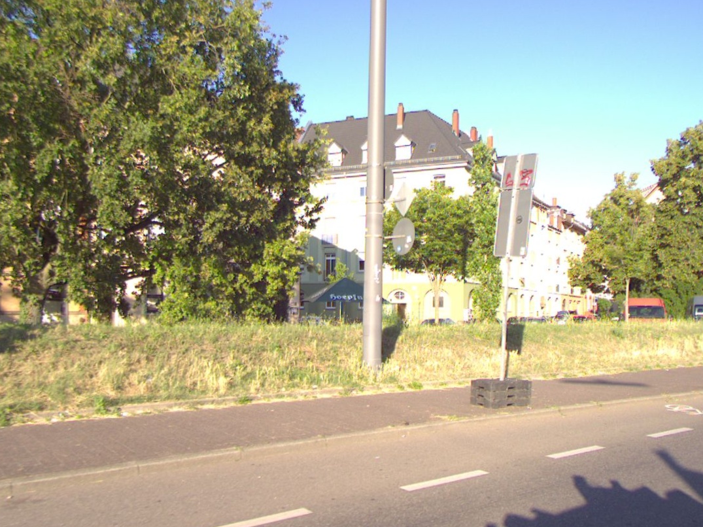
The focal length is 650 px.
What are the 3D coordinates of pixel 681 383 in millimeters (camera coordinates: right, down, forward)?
(6012, 2126, 12097)

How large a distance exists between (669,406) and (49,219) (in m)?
15.3

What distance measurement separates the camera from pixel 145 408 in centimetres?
777

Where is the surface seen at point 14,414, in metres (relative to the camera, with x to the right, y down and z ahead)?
(-3.74, 1.60, 6.92)

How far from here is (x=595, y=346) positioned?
630 inches

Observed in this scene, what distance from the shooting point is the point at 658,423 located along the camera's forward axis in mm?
8360

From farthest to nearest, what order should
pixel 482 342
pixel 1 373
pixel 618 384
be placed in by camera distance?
pixel 482 342 → pixel 618 384 → pixel 1 373

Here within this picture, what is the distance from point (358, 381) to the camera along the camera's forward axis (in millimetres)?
10294

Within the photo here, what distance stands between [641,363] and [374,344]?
7.72 meters

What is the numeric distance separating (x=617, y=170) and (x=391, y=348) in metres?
49.5

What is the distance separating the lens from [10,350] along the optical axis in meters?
8.32

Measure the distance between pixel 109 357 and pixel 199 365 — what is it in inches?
51.7

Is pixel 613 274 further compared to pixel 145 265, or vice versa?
pixel 613 274

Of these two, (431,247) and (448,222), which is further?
(431,247)

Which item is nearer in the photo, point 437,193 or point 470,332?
point 470,332

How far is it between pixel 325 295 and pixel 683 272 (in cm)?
3023

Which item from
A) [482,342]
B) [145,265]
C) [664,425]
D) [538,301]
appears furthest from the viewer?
[538,301]

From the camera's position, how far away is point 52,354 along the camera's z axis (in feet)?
28.0

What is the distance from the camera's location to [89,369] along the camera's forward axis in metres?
8.46

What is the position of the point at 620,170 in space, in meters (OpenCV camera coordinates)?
(22.21, -7.29, 55.77)

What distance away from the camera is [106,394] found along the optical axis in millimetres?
7745

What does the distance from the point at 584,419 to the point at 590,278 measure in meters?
49.7

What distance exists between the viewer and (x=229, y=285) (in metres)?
18.7
